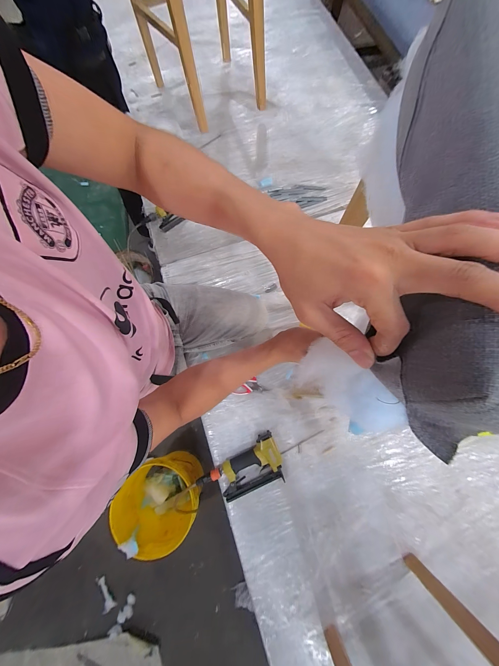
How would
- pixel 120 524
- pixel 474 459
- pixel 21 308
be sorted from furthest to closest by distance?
pixel 120 524, pixel 474 459, pixel 21 308

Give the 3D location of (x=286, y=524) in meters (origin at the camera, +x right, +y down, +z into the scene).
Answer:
(0.107, 0.547, 0.686)

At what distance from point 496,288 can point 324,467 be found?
2.417 feet

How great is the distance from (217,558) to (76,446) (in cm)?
134.8

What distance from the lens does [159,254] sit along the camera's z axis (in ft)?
3.00

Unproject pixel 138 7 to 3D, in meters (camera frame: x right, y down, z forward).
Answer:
(-0.410, -1.195, 0.881)

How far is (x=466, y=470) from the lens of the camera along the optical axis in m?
0.69

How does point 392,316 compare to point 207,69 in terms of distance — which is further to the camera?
point 207,69

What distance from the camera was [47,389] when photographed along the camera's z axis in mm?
186

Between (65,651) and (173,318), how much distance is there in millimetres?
1840

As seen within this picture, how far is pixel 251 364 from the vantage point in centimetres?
36.2

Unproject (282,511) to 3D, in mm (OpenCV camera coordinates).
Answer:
(96, 515, 691)

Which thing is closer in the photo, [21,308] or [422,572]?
[21,308]

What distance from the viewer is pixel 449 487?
0.69 meters

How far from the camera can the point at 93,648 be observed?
113.9 cm

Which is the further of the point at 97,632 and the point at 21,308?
the point at 97,632

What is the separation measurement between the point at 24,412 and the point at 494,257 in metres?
0.31

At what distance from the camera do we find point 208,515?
46.97 inches

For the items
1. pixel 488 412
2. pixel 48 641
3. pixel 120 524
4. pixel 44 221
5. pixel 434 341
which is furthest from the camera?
pixel 48 641

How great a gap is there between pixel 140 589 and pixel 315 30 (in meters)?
2.85

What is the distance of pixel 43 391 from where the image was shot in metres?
0.18

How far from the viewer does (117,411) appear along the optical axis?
0.26 meters

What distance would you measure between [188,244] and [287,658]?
1256mm
